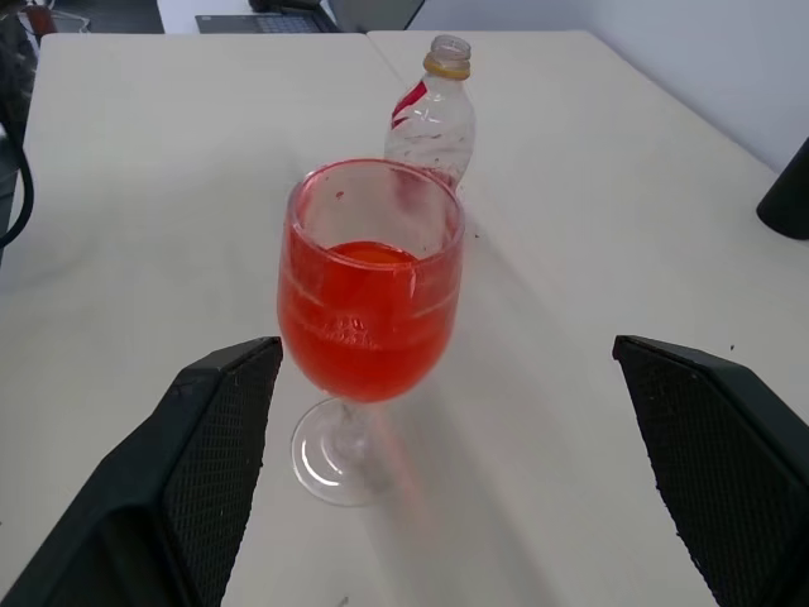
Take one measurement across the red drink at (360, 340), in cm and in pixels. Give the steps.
Actual size: about 6.5 cm
Edges: (353, 399), (374, 242)
Size in pixels = sqrt((374 - 353)^2 + (399 - 242)^2) = 158 px
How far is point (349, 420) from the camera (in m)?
0.295
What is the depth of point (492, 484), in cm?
28.1
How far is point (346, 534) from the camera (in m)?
0.253
